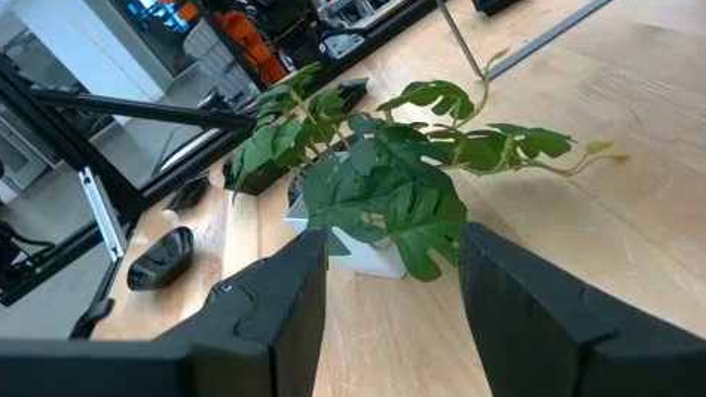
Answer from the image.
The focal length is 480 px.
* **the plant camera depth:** 257 millimetres.
